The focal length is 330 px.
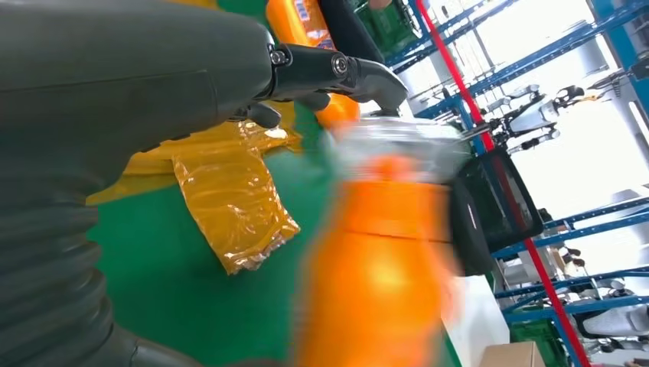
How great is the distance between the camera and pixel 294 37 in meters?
0.477

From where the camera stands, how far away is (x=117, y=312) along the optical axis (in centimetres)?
22.0

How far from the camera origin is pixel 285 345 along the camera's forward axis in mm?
320
